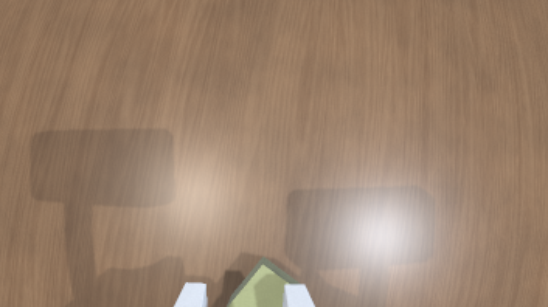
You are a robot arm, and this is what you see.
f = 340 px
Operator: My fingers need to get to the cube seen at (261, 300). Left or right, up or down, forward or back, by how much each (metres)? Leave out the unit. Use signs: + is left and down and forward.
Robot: -0.007, 0.010, 0.012
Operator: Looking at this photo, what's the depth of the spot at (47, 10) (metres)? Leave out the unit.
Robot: 0.209
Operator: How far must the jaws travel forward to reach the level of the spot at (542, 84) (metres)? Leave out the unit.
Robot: 0.076
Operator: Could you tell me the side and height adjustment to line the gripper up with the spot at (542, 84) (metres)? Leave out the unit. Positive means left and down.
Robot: -0.215, -0.090
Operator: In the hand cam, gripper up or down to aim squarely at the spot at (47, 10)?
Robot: up
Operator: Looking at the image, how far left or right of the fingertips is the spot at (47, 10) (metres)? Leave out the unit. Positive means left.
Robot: 0.147
